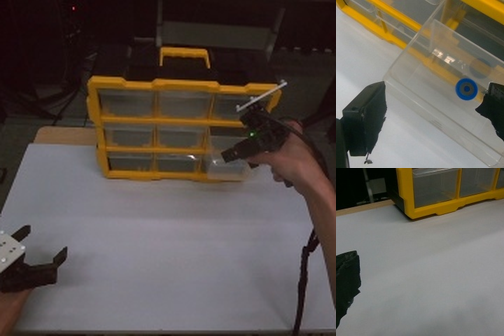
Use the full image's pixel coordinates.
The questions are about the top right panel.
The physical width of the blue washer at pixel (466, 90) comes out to 27mm.
